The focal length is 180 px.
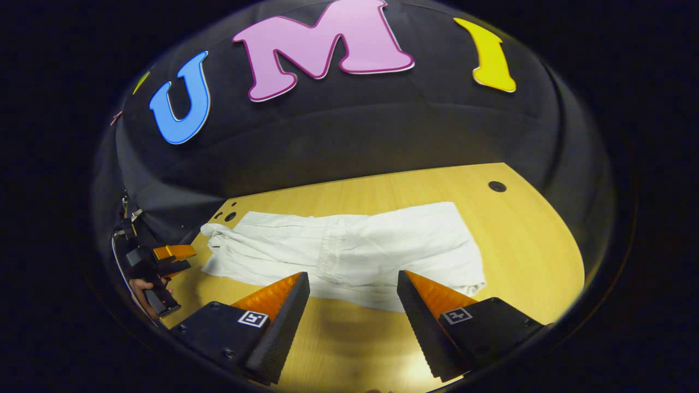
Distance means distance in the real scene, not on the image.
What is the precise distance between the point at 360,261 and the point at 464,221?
222mm

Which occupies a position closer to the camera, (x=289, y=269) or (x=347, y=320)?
(x=347, y=320)

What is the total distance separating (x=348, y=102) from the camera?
1.053ft

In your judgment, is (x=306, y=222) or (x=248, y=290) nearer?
(x=248, y=290)

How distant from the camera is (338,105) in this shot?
1.069 ft

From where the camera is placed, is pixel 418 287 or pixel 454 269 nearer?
pixel 418 287

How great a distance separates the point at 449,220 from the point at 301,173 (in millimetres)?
406

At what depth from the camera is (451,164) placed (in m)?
0.430

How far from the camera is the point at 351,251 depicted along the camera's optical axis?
0.874 feet

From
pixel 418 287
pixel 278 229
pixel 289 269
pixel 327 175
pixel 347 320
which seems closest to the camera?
pixel 418 287

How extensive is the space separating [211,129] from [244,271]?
45.1 centimetres

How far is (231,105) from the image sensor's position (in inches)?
12.00

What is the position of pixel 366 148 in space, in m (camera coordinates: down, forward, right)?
(-0.148, 0.415, 0.039)

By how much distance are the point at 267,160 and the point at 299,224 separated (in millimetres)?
242

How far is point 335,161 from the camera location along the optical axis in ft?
1.484

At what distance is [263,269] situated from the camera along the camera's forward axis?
0.285 m

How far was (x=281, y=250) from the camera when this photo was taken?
0.308 m

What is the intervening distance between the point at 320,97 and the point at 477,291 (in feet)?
1.620

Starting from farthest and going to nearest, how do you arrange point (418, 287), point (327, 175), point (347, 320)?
point (327, 175) > point (347, 320) > point (418, 287)

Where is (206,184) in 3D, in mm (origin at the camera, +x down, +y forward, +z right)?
(-77, 530, -584)

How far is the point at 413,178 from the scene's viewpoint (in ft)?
1.419

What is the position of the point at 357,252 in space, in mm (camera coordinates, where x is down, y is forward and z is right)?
(91, 263, 11)

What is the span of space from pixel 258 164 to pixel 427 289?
1.724 ft
